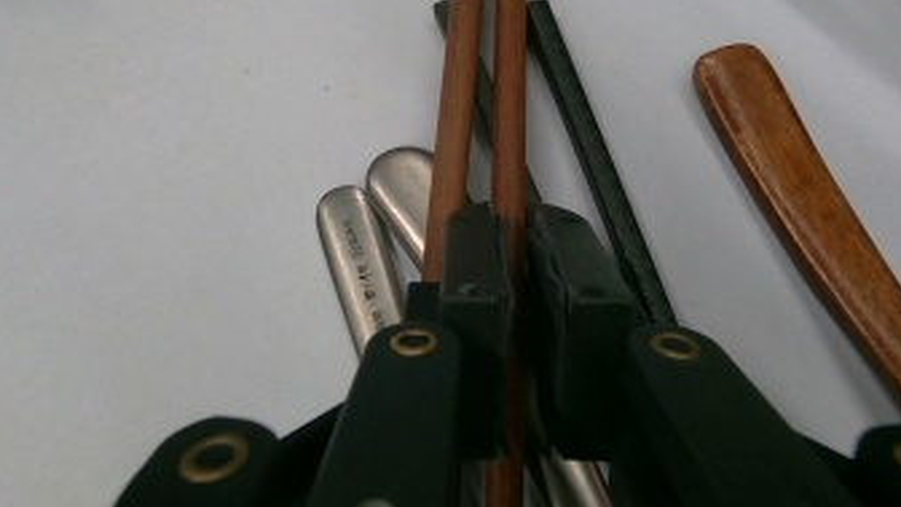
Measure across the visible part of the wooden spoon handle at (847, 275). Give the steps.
Physical size ~ 1.4 cm
Endpoints: (818, 294), (881, 254)
Size in the image = sqrt((881 - 818)**2 + (294 - 254)**2) = 75 px
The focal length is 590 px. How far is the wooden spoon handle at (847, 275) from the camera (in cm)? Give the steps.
Depth = focal length * physical size / size in the image = 590 * 1.4 / 75 = 11.0 cm
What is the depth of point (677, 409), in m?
0.06
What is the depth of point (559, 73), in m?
0.13
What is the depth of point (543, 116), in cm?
13.2
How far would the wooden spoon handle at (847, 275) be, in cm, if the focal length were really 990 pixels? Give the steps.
Depth = focal length * physical size / size in the image = 990 * 1.4 / 75 = 18.5 cm
